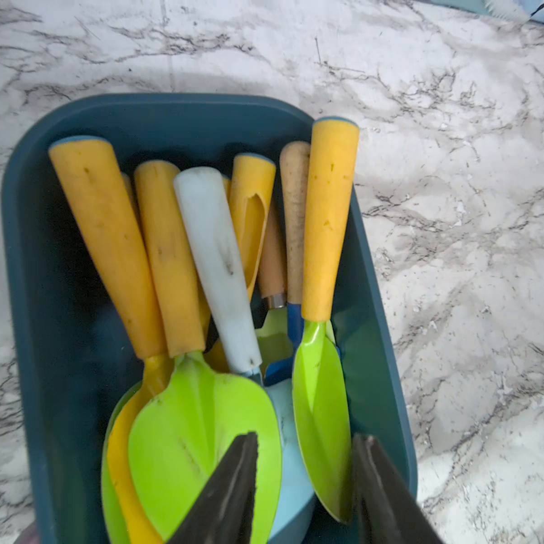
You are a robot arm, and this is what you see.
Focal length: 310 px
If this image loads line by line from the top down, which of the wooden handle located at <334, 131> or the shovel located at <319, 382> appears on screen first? the wooden handle
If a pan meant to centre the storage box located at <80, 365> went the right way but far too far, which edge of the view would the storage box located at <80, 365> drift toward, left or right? right
